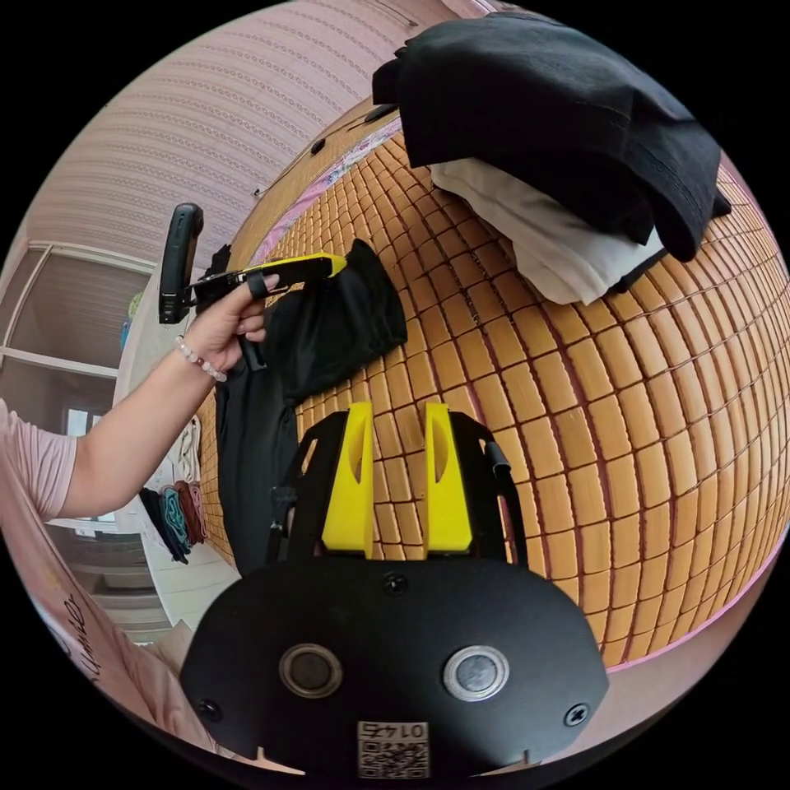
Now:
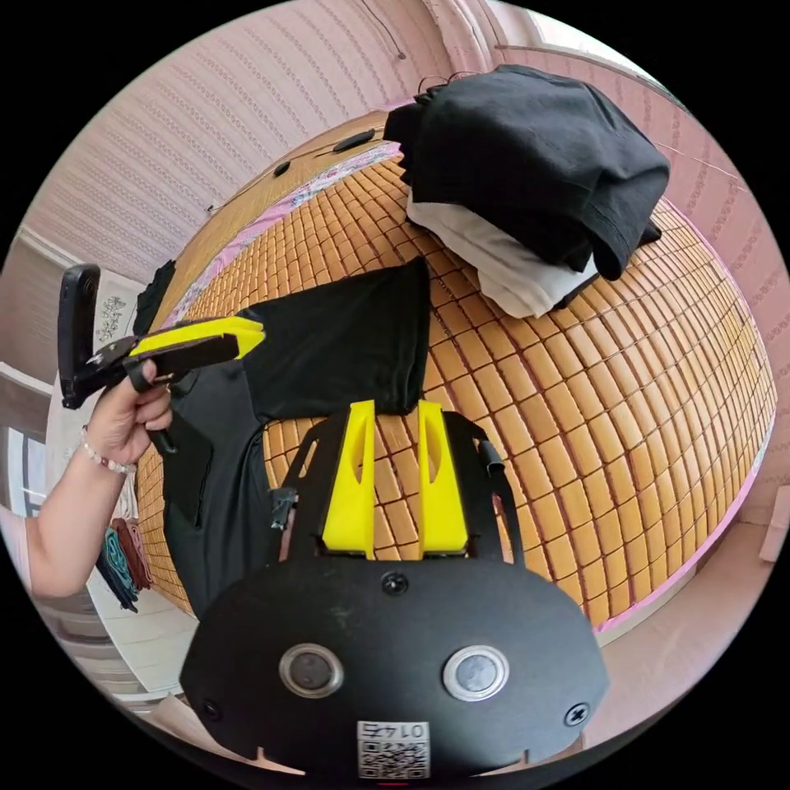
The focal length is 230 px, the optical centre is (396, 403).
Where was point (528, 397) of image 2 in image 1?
[566, 410]
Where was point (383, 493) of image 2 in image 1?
[394, 491]
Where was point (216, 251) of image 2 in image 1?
[263, 234]
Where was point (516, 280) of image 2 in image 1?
[556, 253]
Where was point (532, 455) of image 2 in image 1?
[558, 482]
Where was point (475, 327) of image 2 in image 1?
[509, 313]
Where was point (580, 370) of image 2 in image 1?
[637, 380]
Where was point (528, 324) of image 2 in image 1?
[577, 312]
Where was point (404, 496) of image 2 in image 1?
[414, 499]
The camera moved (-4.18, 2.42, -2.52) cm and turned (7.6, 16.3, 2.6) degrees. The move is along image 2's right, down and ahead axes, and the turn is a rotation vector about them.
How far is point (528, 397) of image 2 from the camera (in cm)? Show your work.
Same point in image 1: (566, 410)
Lens distortion: too large to triangulate
Estimated depth ≈ 18.5 cm
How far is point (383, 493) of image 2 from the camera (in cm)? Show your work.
Same point in image 1: (394, 491)
Lens distortion: small
Corrected for the turn = (394, 491) rotated by (-7.6, -16.3, -2.6) degrees = (329, 535)
Parallax in x = 329 - 383 = -54 px
Pixels from centre = 329 - 396 = -67 px
Depth = (focal length * move right - pixels from centre * move ahead) / parallax = (230 * (-4.18) - (-67) * (-2.52)) / (-54) = (-961.4 - 168.84) / (-54) = -1130.24 / (-54) = 20.9 cm
